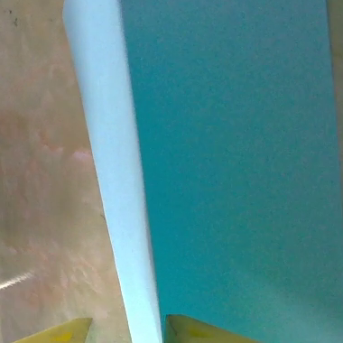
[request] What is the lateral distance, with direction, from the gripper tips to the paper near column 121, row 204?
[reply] left: 0.1 inches
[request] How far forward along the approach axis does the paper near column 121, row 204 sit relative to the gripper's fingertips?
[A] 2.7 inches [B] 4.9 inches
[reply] A
